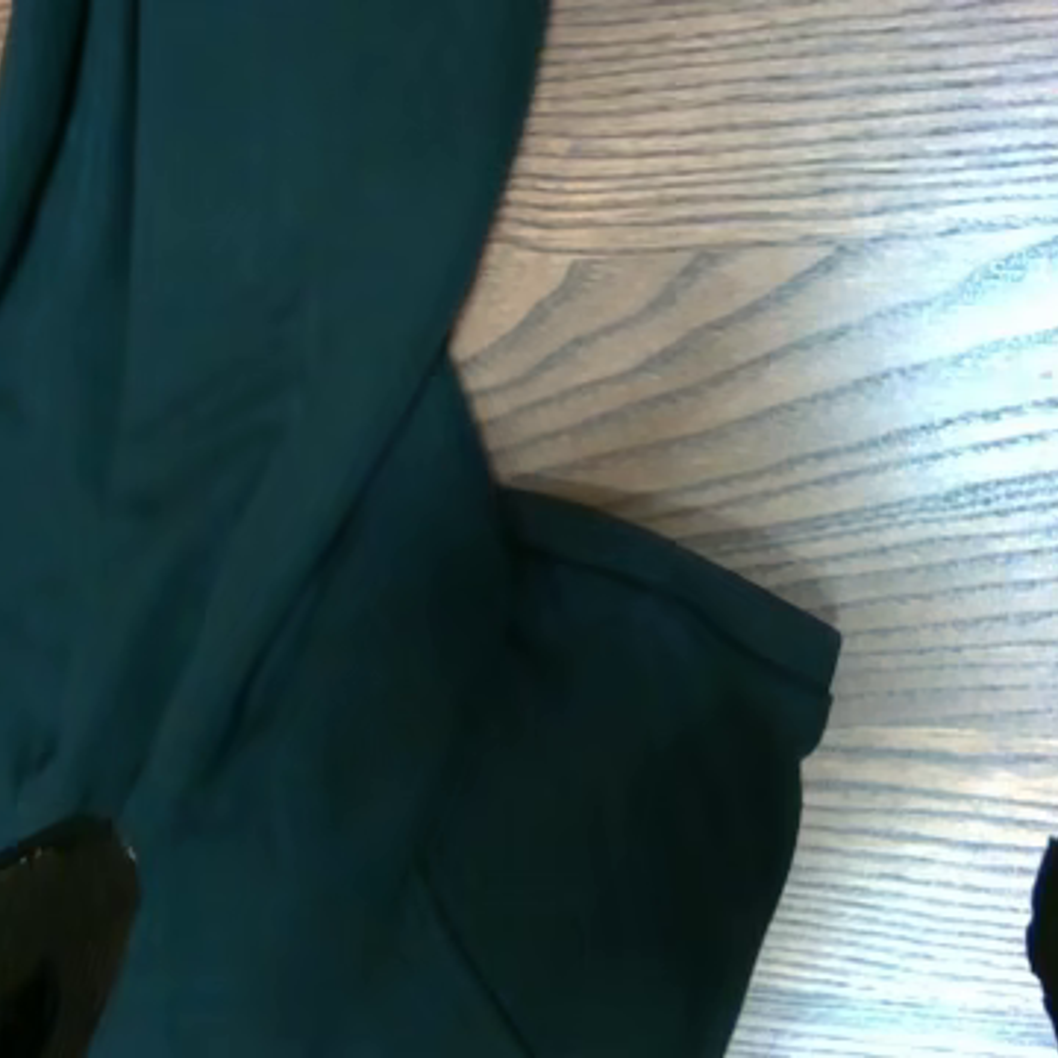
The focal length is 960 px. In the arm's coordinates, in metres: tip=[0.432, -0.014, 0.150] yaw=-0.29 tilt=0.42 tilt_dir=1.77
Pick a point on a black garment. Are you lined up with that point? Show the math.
Black garment: pixel (142, 583)
Going straight down, the gripper lands at: (699, 618)
Offset right in the image ≈ -0.145 m
Offset up in the image ≈ 0.005 m
Image right, in the arm's axes = (cos(yaw), sin(yaw)) = (cos(-0.29), sin(-0.29)) = (0.958, -0.286)
Image up, in the arm's axes = (-sin(yaw), cos(yaw)) = (0.286, 0.958)
Move = offset right × image right + offset up × image up = -0.145 × (0.958, -0.286) + 0.005 × (0.286, 0.958) = (-0.137, 0.046) m
Target = tip + move = (0.432, -0.014) + (-0.137, 0.046) = (0.295, 0.032) m
Length of the move = √((-0.137)² + 0.046²) = 0.145 m
Lined up (within 0.02 m)? 0.145 ≥ 0.02, so no
